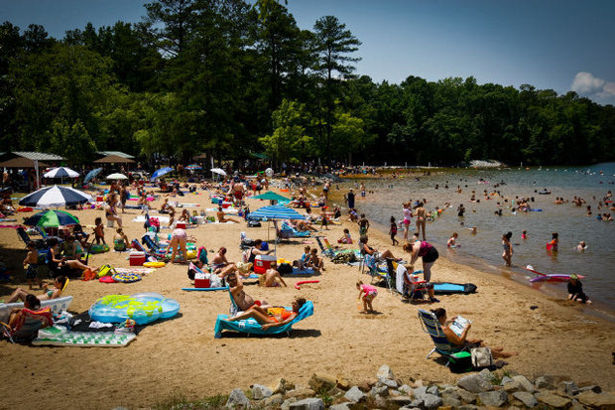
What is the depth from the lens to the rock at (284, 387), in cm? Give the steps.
Edges: (273, 387), (295, 387)
Real size across the line of sight ≈ 31.3 cm
Apparent size = 295 - 273 = 22 px
Focal length ≈ 430 px
Distance from the camera = focal length * real size / apparent size = 430 * 31.3 / 22 = 611.8 cm
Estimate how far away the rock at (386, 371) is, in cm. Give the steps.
Edges: (376, 375), (394, 375)
Real size across the line of sight ≈ 27.0 cm
Apparent size = 394 - 376 = 18 px
Distance from the camera = focal length * real size / apparent size = 430 * 27.0 / 18 = 645.0 cm
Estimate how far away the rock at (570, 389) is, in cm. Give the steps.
Edges: (558, 388), (579, 388)
Real size across the line of sight ≈ 29.4 cm
Apparent size = 579 - 558 = 21 px
Distance from the camera = focal length * real size / apparent size = 430 * 29.4 / 21 = 602.0 cm
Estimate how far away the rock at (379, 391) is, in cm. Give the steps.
Edges: (369, 391), (388, 391)
Real size across the line of sight ≈ 26.0 cm
Apparent size = 388 - 369 = 19 px
Distance from the camera = focal length * real size / apparent size = 430 * 26.0 / 19 = 588.4 cm
